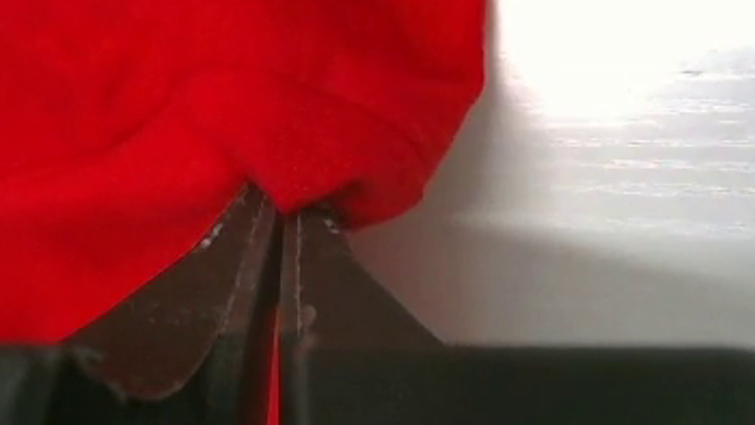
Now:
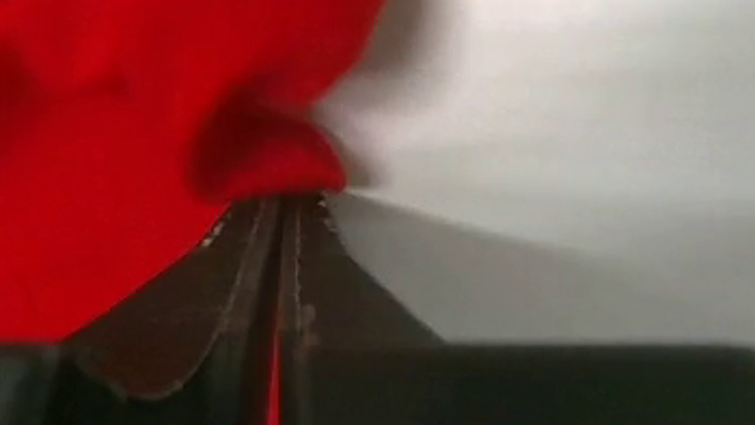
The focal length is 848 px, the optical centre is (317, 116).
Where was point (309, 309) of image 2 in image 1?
on the gripper
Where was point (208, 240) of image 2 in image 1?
on the gripper
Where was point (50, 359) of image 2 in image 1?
on the gripper
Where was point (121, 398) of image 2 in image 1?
on the gripper
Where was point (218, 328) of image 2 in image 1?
on the gripper
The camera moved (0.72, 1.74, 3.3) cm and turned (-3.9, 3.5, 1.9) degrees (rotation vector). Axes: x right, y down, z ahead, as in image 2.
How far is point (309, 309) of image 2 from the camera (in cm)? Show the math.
Match in image 1: it moves with the camera, so can't triangulate
Depth by eye: about 9.2 cm
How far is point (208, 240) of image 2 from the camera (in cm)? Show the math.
Match in image 1: it moves with the camera, so can't triangulate
Depth by eye: about 11.8 cm
